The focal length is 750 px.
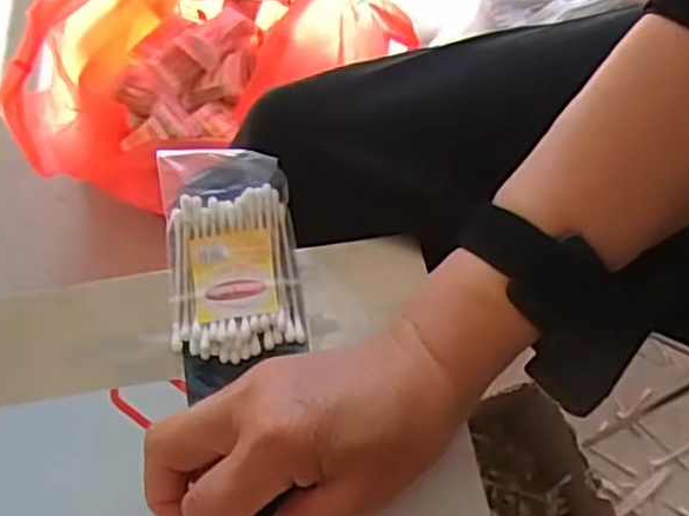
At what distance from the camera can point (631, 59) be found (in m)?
0.287

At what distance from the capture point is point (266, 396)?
0.286 m

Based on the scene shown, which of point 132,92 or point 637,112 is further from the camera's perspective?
point 132,92

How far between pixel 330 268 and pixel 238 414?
0.360ft

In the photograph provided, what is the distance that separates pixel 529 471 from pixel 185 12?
2.236 feet

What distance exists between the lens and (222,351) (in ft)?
1.154

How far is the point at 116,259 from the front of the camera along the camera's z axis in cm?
86.9

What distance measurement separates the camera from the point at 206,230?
368mm

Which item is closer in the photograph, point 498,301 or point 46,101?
point 498,301

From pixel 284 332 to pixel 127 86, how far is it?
621 mm

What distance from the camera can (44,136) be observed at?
0.820m

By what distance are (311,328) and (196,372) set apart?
0.193 feet

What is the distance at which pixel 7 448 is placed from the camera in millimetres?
340

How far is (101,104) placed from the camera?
0.852 meters

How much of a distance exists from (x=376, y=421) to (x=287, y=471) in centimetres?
3.7

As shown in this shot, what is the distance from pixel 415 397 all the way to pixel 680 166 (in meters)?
0.129

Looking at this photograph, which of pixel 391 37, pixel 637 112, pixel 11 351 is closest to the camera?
pixel 637 112

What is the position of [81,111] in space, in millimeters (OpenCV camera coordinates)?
(-296, -165, 824)

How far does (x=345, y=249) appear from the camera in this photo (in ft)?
1.251

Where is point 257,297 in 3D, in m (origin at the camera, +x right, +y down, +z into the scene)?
(-0.042, 0.019, 0.358)

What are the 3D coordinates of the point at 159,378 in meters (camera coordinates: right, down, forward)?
(-0.088, 0.057, 0.351)

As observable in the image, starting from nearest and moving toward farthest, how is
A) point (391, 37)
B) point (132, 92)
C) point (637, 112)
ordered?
point (637, 112), point (391, 37), point (132, 92)
